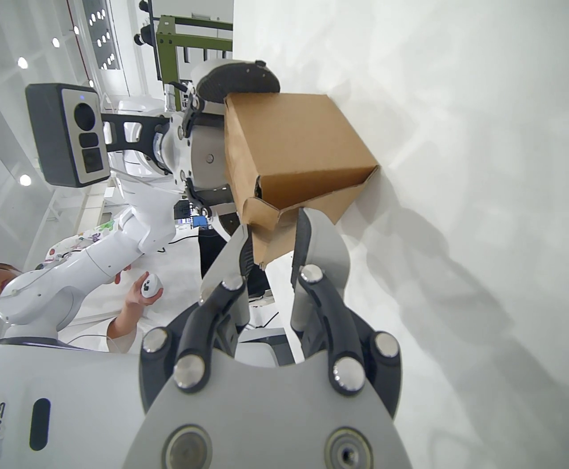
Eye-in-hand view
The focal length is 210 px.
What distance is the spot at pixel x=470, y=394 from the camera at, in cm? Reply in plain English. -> Relative to the camera, the spot at pixel x=470, y=394 sits at a depth of 9.1 centimetres.
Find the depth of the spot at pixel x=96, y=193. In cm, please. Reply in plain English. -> The depth of the spot at pixel x=96, y=193 is 512.9 centimetres.
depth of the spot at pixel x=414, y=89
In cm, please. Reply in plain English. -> The camera sees the spot at pixel x=414, y=89 at a depth of 10.2 centimetres.
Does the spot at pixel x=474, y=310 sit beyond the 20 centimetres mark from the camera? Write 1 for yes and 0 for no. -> 0
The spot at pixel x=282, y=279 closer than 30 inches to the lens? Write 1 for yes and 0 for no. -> 1
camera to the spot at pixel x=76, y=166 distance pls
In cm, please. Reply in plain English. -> The z-distance from the camera to the spot at pixel x=76, y=166 is 13.4 centimetres.
